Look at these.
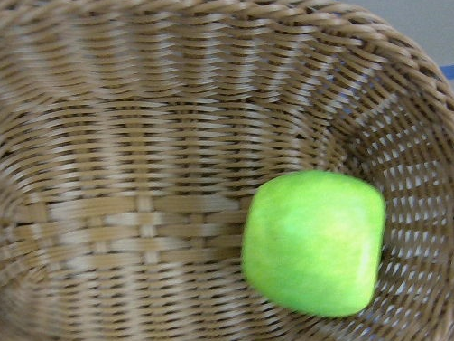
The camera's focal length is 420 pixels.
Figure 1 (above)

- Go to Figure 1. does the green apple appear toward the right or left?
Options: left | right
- right
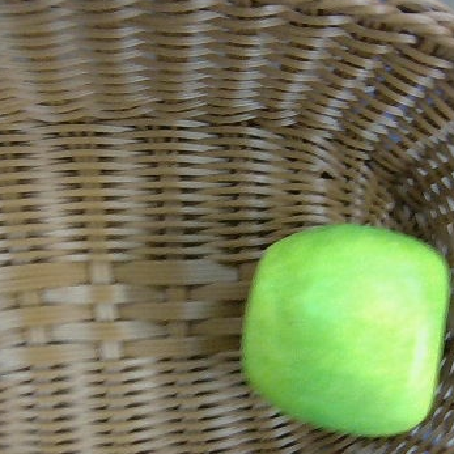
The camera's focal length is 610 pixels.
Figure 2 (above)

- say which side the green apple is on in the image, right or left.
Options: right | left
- right
